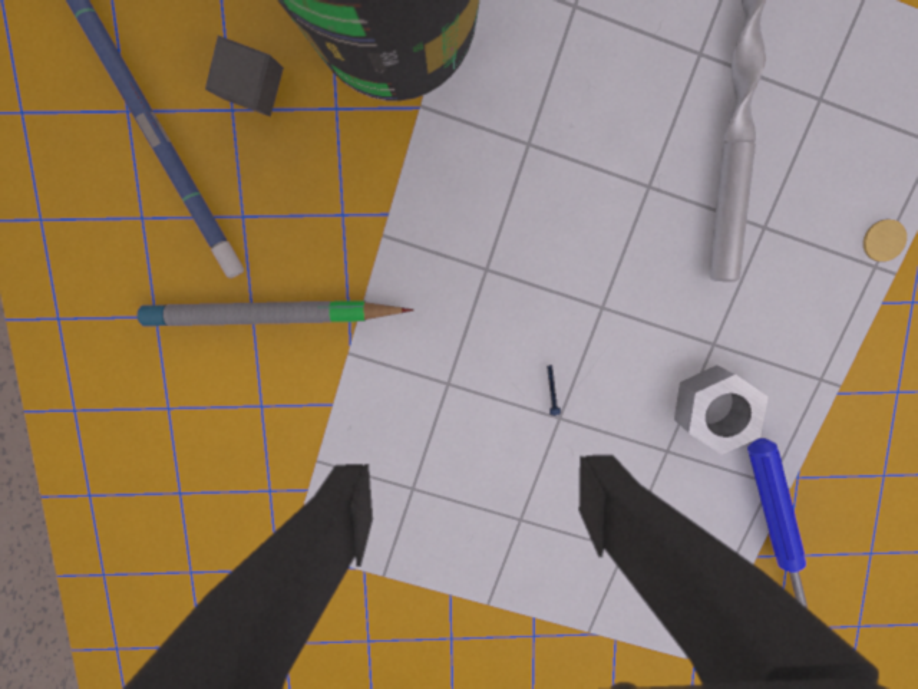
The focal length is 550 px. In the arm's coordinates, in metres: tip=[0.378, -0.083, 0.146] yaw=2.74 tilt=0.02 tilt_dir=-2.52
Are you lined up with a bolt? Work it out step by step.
Bolt: pixel (552, 392)
Going straight down, the gripper lands at: (464, 390)
Gap right in the picture: about 0.040 m
Gap up in the picture: about -0.002 m
Picture right, in the arm's axes = (cos(yaw), sin(yaw)) = (cos(2.74), sin(2.74)) = (-0.920, 0.391)
Picture up, in the arm's axes = (-sin(yaw), cos(yaw)) = (-0.391, -0.920)
Move = gap right * picture right + gap up * picture up = 0.040 * (-0.920, 0.391) + (-0.002) * (-0.391, -0.920) = (-0.036, 0.017) m
Goal = tip + move = (0.378, -0.083) + (-0.036, 0.017) = (0.342, -0.066) m
Distance to move = sqrt((-0.036)^2 + 0.017^2) = 0.040 m
Lined up (within 0.02 m)? 0.040 >= 0.02, so no
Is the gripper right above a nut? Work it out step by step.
Nut: pixel (733, 422)
Going straight down, the gripper lands at: (464, 390)
Gap right in the picture: about 0.122 m
Gap up in the picture: about -0.018 m
Picture right, in the arm's axes = (cos(yaw), sin(yaw)) = (cos(2.74), sin(2.74)) = (-0.920, 0.391)
Picture up, in the arm's axes = (-sin(yaw), cos(yaw)) = (-0.391, -0.920)
Move = gap right * picture right + gap up * picture up = 0.122 * (-0.920, 0.391) + (-0.018) * (-0.391, -0.920) = (-0.105, 0.064) m
Goal = tip + move = (0.378, -0.083) + (-0.105, 0.064) = (0.273, -0.019) m
Distance to move = sqrt((-0.105)^2 + 0.064^2) = 0.123 m
Lined up (within 0.02 m)? 0.123 >= 0.02, so no
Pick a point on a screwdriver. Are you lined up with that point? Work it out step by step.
Screwdriver: pixel (778, 510)
Going straight down, the gripper lands at: (464, 390)
Gap right in the picture: about 0.144 m
Gap up in the picture: about -0.060 m
Picture right, in the arm's axes = (cos(yaw), sin(yaw)) = (cos(2.74), sin(2.74)) = (-0.920, 0.391)
Picture up, in the arm's axes = (-sin(yaw), cos(yaw)) = (-0.391, -0.920)
Move = gap right * picture right + gap up * picture up = 0.144 * (-0.920, 0.391) + (-0.060) * (-0.391, -0.920) = (-0.109, 0.112) m
Goal = tip + move = (0.378, -0.083) + (-0.109, 0.112) = (0.269, 0.029) m
Distance to move = sqrt((-0.109)^2 + 0.112^2) = 0.156 m
Lined up (within 0.02 m)? 0.156 >= 0.02, so no
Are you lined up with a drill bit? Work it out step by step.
Drill bit: pixel (737, 150)
Going straight down, the gripper lands at: (464, 390)
Gap right in the picture: about 0.113 m
Gap up in the picture: about 0.100 m
Picture right, in the arm's axes = (cos(yaw), sin(yaw)) = (cos(2.74), sin(2.74)) = (-0.920, 0.391)
Picture up, in the arm's axes = (-sin(yaw), cos(yaw)) = (-0.391, -0.920)
Move = gap right * picture right + gap up * picture up = 0.113 * (-0.920, 0.391) + 0.100 * (-0.391, -0.920) = (-0.143, -0.048) m
Goal = tip + move = (0.378, -0.083) + (-0.143, -0.048) = (0.235, -0.131) m
Distance to move = sqrt((-0.143)^2 + (-0.048)^2) = 0.151 m
Lined up (within 0.02 m)? 0.151 >= 0.02, so no
